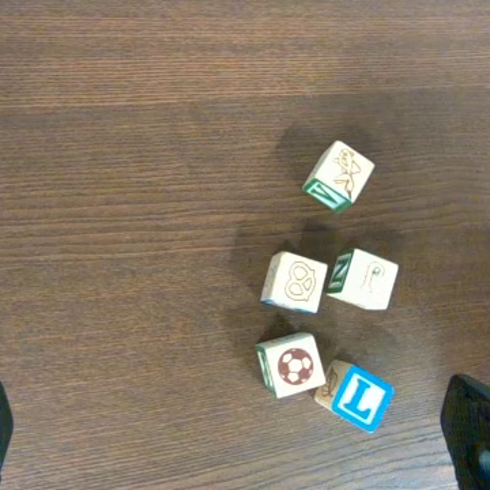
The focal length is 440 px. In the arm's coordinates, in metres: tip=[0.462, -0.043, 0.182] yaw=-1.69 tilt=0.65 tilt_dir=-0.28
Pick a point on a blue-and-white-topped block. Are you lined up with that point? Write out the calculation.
Blue-and-white-topped block: at (354, 394)
Where the gripper would land if lowered straight down: (193, 353)
Offset right in the picture ≈ 0.093 m
Offset up in the picture ≈ -0.021 m
Picture right, in the arm's axes = (cos(yaw), sin(yaw)) = (cos(-1.69), sin(-1.69)) = (-0.119, -0.993)
Picture up, in the arm's axes = (-sin(yaw), cos(yaw)) = (0.993, -0.119)
Move = offset right × picture right + offset up × picture up = 0.093 × (-0.119, -0.993) + (-0.021) × (0.993, -0.119) = (-0.032, -0.090) m
Target = tip + move = (0.462, -0.043) + (-0.032, -0.090) = (0.430, -0.133) m
Distance to move = √((-0.032)² + (-0.090)²) = 0.096 m
Lined up (within 0.02 m)? 0.096 ≥ 0.02, so no
